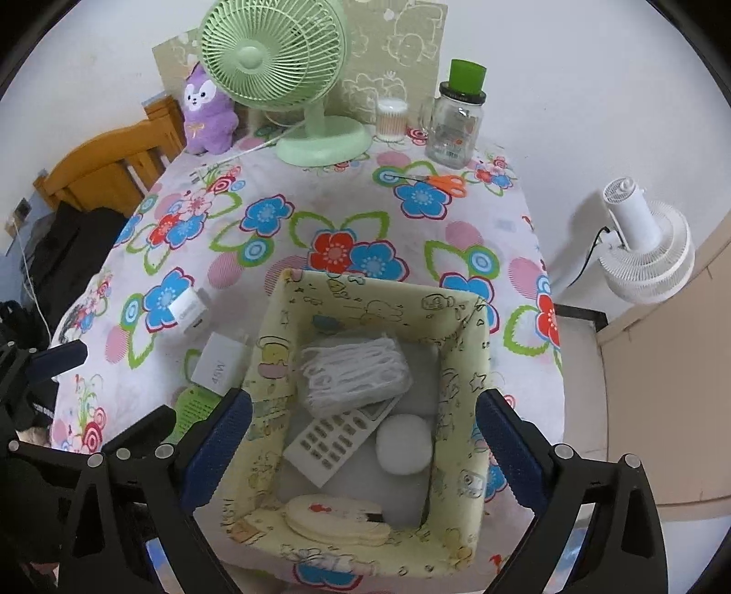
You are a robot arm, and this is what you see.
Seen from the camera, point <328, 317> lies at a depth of 241 mm.
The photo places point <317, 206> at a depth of 367 mm.
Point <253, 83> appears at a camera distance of 250 mm.
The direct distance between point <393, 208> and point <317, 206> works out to 104 mm.
